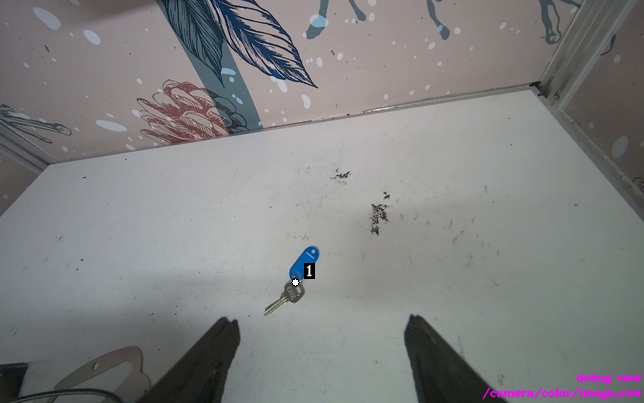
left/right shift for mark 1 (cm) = left: 3
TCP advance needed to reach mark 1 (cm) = 15
